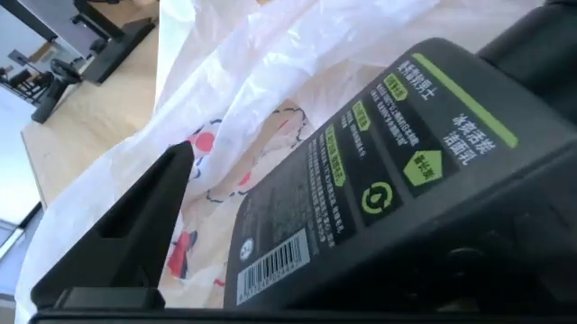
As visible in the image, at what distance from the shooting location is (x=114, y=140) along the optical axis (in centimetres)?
37.3

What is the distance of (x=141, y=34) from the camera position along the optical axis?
23.87 inches

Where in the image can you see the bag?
[233,108]

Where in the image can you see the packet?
[379, 180]

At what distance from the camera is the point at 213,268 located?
0.532ft
